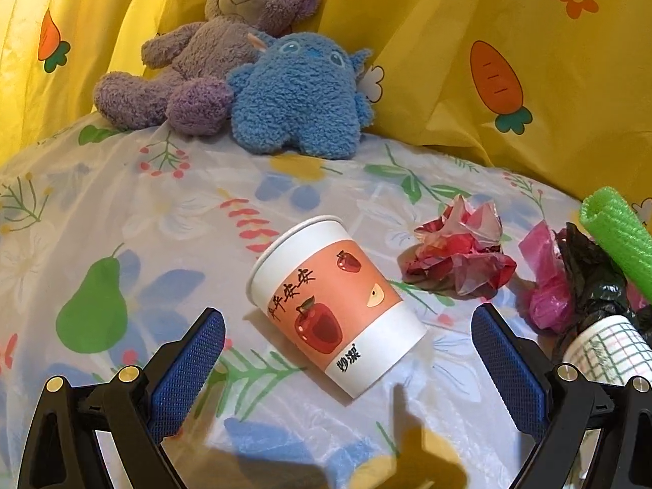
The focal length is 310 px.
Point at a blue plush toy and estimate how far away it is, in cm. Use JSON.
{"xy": [300, 96], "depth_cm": 34.0}
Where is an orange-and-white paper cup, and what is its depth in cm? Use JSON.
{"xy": [314, 283], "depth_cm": 13.8}
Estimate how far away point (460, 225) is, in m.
0.200
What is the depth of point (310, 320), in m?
0.135
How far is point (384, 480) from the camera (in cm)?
11.1
